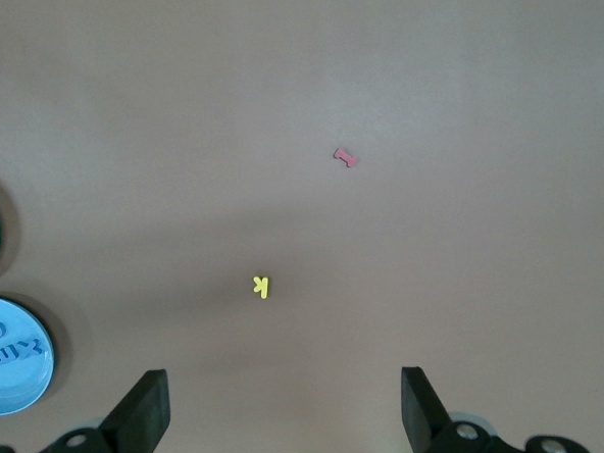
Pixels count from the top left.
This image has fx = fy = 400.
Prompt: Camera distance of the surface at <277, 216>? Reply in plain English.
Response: That's 60.4 cm.

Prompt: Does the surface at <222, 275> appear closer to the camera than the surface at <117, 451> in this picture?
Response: No

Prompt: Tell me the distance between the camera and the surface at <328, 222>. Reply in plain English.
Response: Somewhere near 60.4 cm.

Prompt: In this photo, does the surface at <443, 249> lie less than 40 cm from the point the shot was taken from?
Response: No

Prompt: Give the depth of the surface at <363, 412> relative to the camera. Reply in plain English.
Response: That's 65.3 cm.

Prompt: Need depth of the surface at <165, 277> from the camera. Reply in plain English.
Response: Close to 62.3 cm.

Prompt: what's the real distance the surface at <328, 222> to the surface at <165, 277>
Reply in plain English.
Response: Around 26.8 cm, point to point.

